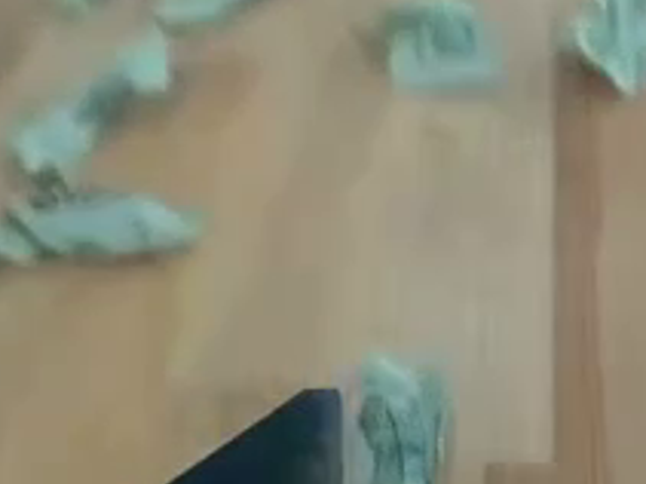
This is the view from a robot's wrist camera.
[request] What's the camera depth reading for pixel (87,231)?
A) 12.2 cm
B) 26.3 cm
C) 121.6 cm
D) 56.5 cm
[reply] B)
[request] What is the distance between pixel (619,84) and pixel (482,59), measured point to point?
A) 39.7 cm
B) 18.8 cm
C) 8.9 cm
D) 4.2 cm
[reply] D)
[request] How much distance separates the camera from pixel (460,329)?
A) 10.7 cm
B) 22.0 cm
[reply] B)
